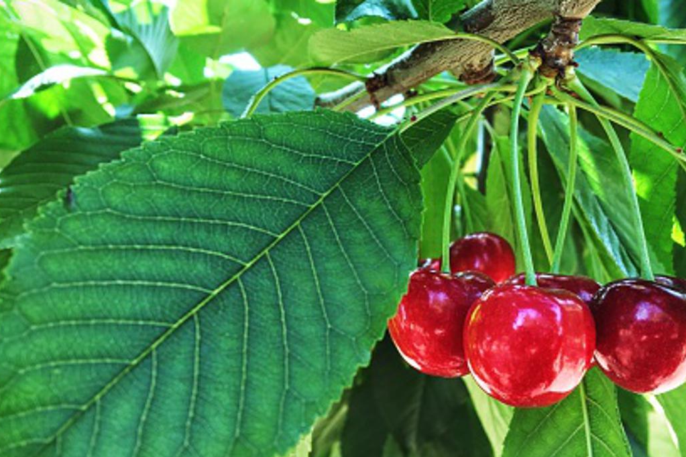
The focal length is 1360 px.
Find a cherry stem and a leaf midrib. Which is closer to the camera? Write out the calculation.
Cherry stem: at (515, 172), depth ≈ 26.5 cm
Leaf midrib: at (198, 307), depth ≈ 22.0 cm
Depths: 22.0 < 26.5
Answer: leaf midrib
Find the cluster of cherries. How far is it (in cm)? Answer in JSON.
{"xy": [548, 326], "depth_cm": 24.5}
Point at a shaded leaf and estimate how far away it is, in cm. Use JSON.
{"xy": [372, 40], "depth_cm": 27.9}
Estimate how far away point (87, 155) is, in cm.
34.1
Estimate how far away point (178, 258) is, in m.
0.223
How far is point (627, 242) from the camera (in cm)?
34.2
